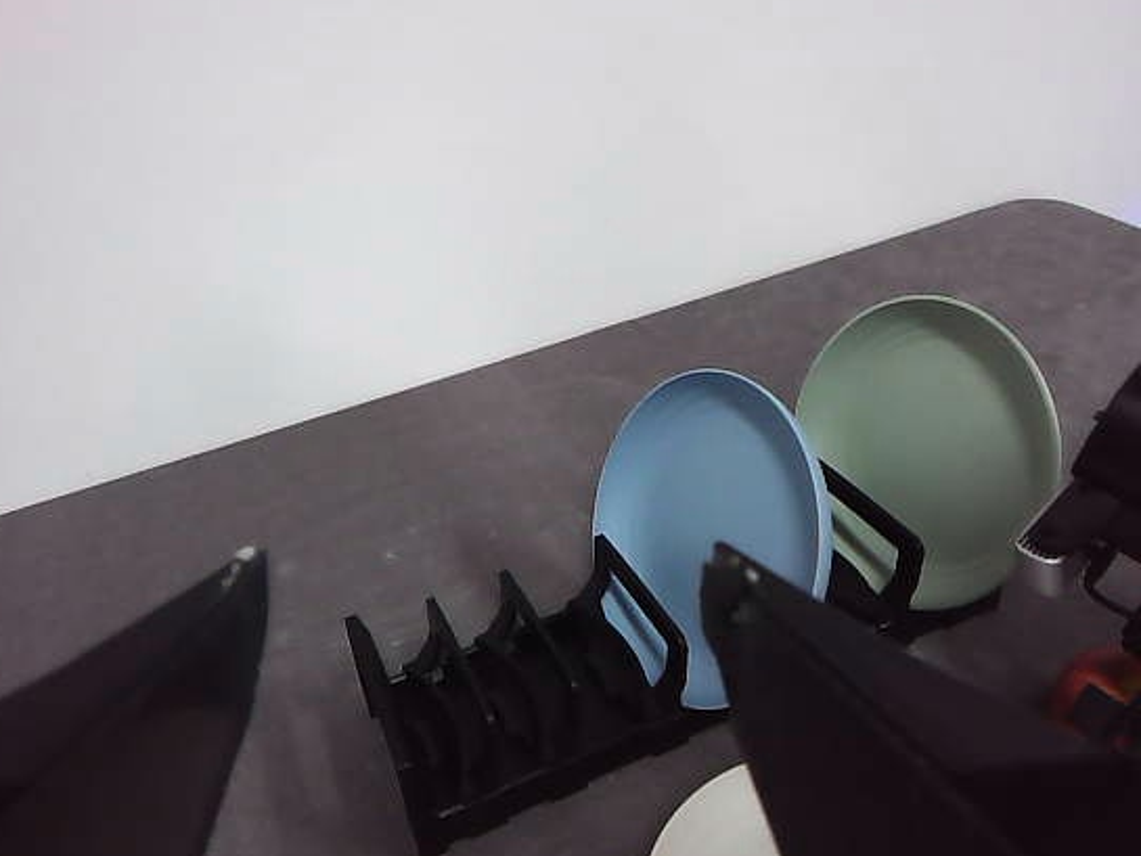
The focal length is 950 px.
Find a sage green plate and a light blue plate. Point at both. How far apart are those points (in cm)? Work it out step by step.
Sage green plate: pixel (924, 400), depth ≈ 62.6 cm
Light blue plate: pixel (710, 463), depth ≈ 59.9 cm
Gap across the image ≈ 15.1 cm
Depth gap = 62.6 - 59.9 = 2.7 cm
Straight-line distance = √(gap across the image² + depth gap²) = √(15.1² + 2.7²) = 15.3 cm
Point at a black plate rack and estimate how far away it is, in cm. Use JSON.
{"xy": [505, 721], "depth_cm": 56.8}
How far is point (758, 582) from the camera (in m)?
0.116
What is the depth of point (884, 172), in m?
1.024
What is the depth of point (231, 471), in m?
0.862
